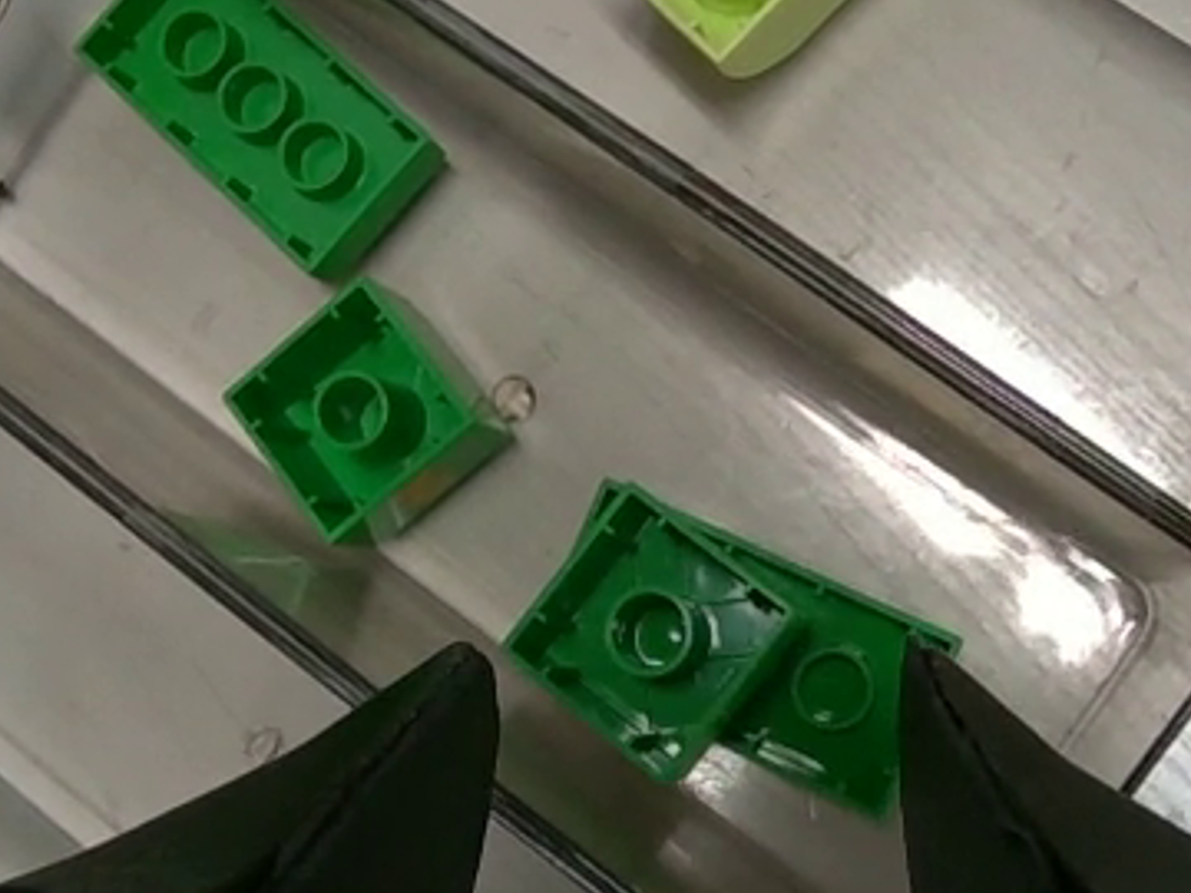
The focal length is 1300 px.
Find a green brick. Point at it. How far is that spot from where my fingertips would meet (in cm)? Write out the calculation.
Where the fingertips would meet: at (693, 679), depth: about 14.9 cm
Green brick: at (223, 71), depth: about 23.0 cm
Forward = object depth - fingertip depth = 23.0 - 14.9 = 8.1 cm
Right of the fingertips: about -8.8 cm
Down from the fingertips: about -10.0 cm
Distance = sqrt(forward^2 + right^2 + down^2) = sqrt(8.1^2 + (-8.8)^2 + (-10.0)^2) = 15.6 cm
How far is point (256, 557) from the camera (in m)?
0.234
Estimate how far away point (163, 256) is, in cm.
24.2
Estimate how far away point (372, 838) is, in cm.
10.1
